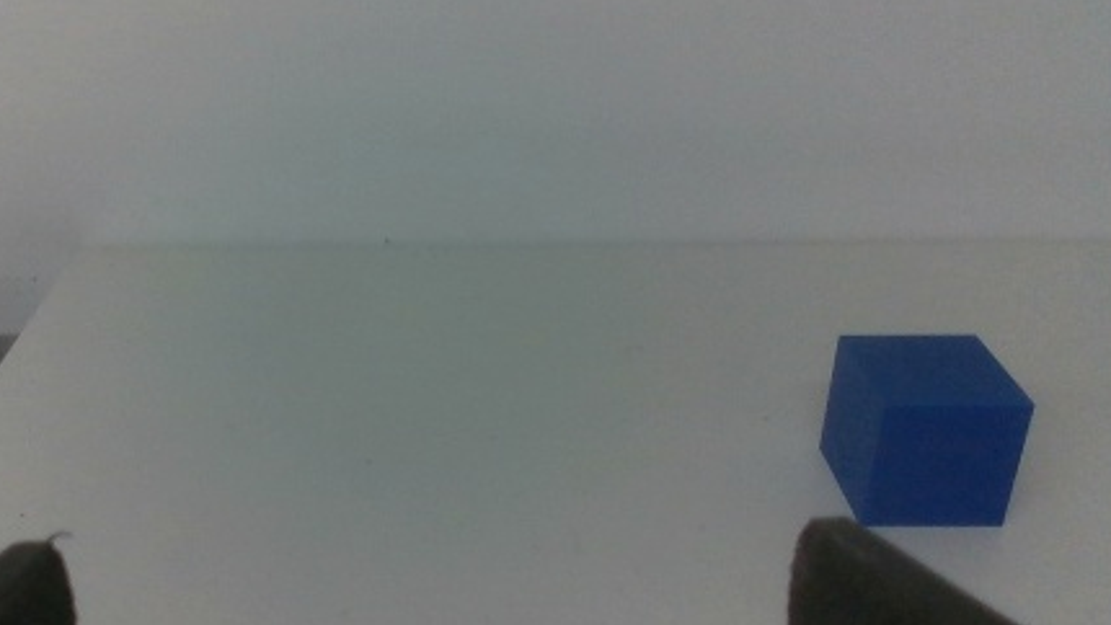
teleop here, will the blue cube fit between the pads at 3 cm open? Yes or no?

no

